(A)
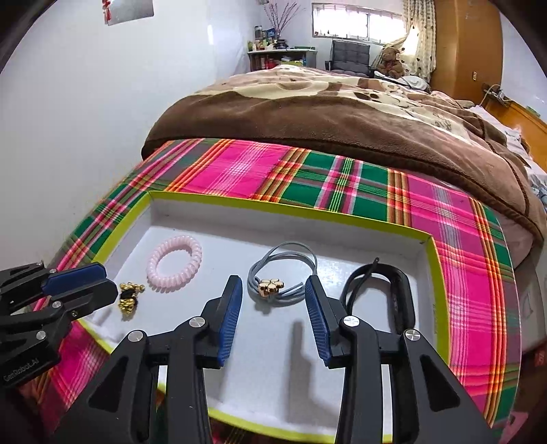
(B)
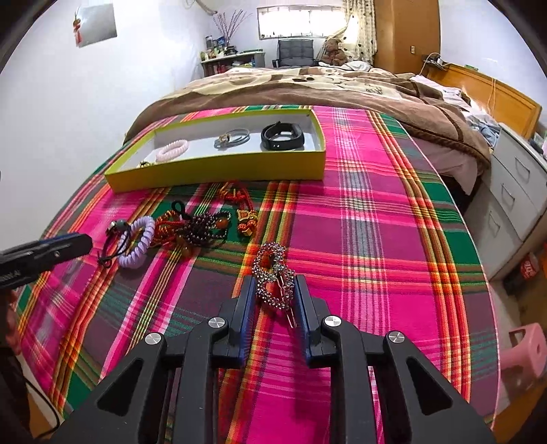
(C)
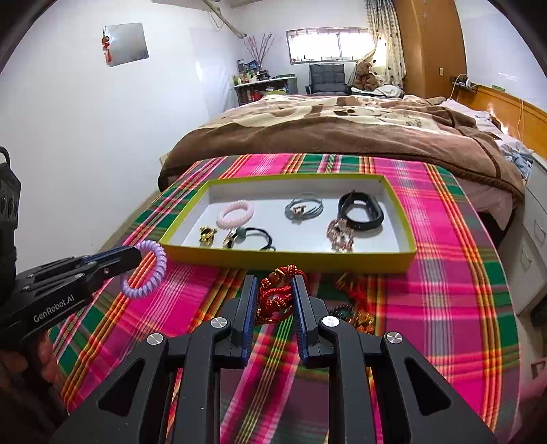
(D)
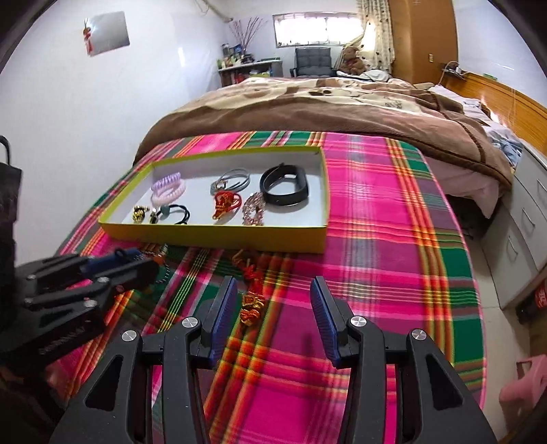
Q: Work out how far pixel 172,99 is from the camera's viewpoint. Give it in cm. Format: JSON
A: {"answer_cm": 155.9}
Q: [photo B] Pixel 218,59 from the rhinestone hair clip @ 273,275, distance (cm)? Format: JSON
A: {"answer_cm": 293.9}
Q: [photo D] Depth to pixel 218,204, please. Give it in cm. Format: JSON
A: {"answer_cm": 21.9}
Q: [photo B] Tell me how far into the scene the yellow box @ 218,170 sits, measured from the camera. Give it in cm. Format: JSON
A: {"answer_cm": 20.3}
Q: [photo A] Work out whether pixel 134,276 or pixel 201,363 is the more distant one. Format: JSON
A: {"answer": "pixel 134,276"}
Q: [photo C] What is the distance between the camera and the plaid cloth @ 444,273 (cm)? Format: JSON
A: {"answer_cm": 16.5}
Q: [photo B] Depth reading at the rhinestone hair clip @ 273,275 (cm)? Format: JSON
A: {"answer_cm": 13.0}
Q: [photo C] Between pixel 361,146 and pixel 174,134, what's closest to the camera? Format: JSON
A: {"answer": "pixel 361,146"}
